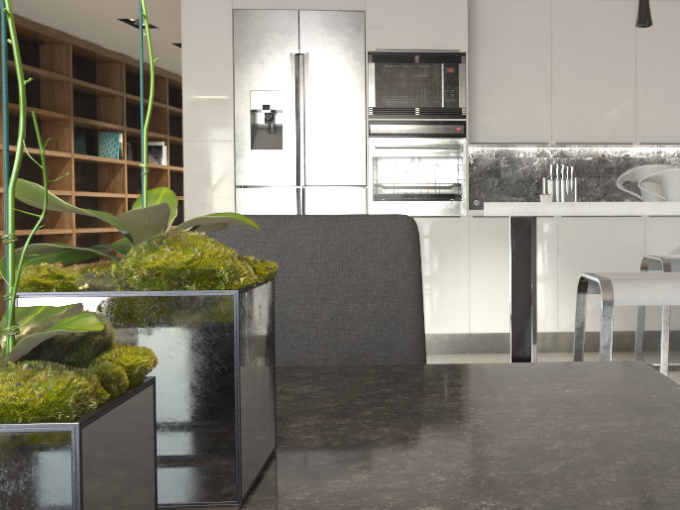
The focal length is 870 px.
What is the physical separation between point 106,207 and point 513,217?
6.85 m

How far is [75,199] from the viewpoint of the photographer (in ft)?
27.7

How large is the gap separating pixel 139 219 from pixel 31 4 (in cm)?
667

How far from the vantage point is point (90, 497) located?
409 millimetres

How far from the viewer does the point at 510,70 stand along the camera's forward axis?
6073 millimetres

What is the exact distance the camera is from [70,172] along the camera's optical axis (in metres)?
7.85

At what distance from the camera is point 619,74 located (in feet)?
19.7

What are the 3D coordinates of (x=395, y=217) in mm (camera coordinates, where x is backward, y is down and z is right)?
(-1475, -63, 93)

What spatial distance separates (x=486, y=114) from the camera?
20.0 feet

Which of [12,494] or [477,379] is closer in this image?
[12,494]

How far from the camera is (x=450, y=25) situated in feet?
19.2

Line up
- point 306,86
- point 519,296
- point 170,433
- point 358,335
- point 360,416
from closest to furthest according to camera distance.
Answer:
point 170,433, point 360,416, point 358,335, point 519,296, point 306,86

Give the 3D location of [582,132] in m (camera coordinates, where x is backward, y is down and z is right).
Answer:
(-6.05, -0.88, 1.72)

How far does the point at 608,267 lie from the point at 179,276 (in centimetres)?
556

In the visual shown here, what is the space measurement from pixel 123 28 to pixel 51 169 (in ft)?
4.53

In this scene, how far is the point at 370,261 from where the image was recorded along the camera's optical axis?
1449 mm

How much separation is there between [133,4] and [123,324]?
641cm

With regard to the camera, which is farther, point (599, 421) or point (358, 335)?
point (358, 335)

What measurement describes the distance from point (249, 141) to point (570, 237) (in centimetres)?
227

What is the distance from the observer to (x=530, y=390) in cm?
98

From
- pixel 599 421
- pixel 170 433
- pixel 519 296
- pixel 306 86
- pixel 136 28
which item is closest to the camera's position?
pixel 170 433

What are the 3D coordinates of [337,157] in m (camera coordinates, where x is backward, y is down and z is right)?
(-5.96, -0.66, -0.01)

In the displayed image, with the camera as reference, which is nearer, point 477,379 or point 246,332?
point 246,332
